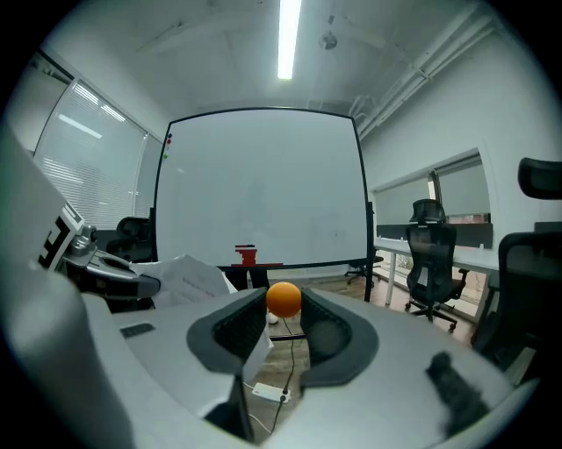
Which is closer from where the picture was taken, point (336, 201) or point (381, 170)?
point (336, 201)

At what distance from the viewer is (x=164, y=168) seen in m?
0.583

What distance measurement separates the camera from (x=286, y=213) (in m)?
0.629

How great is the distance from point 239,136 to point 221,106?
8.550ft

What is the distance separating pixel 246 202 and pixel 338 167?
519 mm

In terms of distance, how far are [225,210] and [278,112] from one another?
2.096 ft

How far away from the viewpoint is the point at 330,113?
2.184 ft

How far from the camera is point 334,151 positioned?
2.161ft

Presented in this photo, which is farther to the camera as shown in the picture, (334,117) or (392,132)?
(392,132)

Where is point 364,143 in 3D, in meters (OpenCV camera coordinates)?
(1.814, -1.799, 2.406)

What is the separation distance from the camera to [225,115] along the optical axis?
615 mm

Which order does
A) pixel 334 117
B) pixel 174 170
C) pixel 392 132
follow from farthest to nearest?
pixel 392 132 → pixel 334 117 → pixel 174 170

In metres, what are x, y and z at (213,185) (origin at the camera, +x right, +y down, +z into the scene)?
(-0.349, -0.194, 0.607)

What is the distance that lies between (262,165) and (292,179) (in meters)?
0.166

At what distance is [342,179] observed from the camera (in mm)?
657

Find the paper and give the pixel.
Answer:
[189,280]

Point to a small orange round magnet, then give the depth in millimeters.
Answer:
[283, 299], 104 millimeters

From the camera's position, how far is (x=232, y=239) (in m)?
0.609

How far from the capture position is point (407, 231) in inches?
39.92
